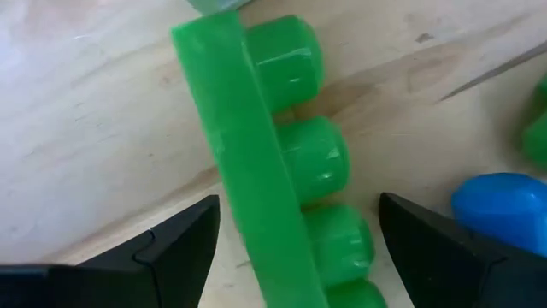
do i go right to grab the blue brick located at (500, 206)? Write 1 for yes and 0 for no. 1
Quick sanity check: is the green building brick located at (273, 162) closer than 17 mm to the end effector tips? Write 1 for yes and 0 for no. 0
